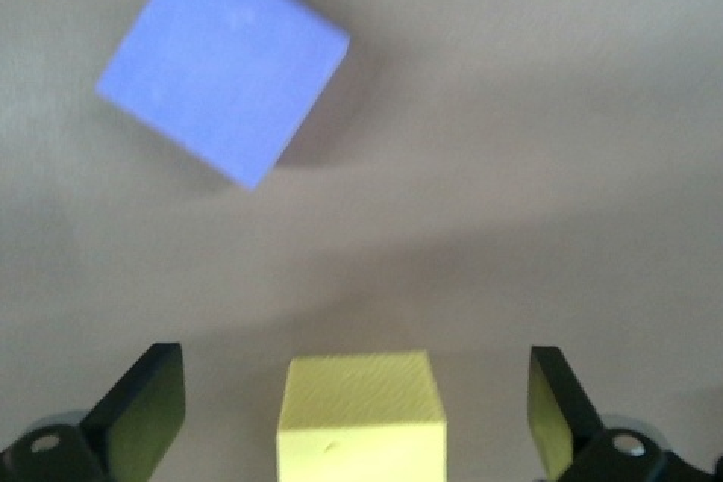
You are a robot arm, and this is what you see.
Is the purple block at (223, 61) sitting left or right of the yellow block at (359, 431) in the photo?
left
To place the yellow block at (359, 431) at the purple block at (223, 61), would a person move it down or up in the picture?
up
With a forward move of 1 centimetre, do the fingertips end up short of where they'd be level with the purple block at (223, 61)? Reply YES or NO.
YES
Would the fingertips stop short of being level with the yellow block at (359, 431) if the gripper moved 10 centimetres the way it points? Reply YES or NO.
NO
